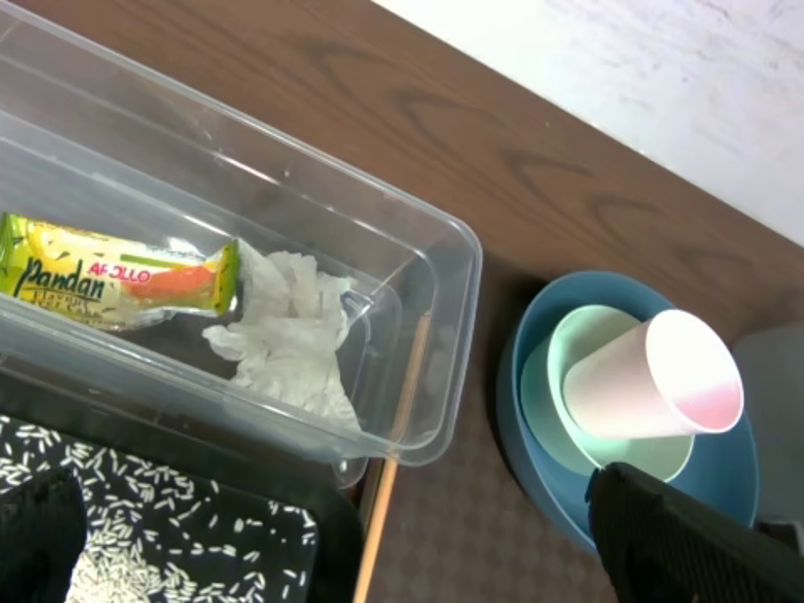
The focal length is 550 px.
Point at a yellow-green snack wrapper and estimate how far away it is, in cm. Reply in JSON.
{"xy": [113, 282], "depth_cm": 30.4}
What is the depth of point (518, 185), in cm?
47.7
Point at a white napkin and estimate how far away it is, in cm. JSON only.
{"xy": [283, 342], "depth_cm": 29.2}
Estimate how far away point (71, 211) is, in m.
0.323
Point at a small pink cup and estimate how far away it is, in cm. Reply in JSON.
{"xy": [655, 387], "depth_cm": 31.9}
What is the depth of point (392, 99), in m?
0.465
